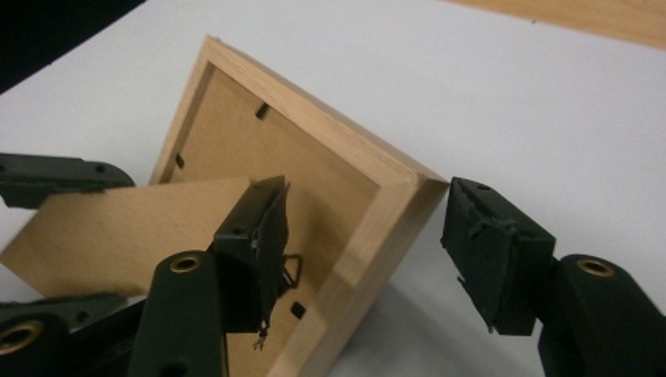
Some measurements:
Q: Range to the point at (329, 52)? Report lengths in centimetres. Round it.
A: The camera is separated from the point at (329, 52) by 27 centimetres.
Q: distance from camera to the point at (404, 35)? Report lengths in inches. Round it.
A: The point at (404, 35) lies at roughly 10 inches from the camera.
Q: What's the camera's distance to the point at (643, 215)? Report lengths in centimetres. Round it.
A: The point at (643, 215) has a depth from the camera of 15 centimetres.
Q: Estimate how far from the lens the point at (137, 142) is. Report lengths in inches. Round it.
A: The range from the camera to the point at (137, 142) is 10 inches.
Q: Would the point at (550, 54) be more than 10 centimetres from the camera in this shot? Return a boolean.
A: True
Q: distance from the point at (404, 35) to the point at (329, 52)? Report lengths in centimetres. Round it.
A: A string stretched from the point at (404, 35) to the point at (329, 52) would measure 6 centimetres.
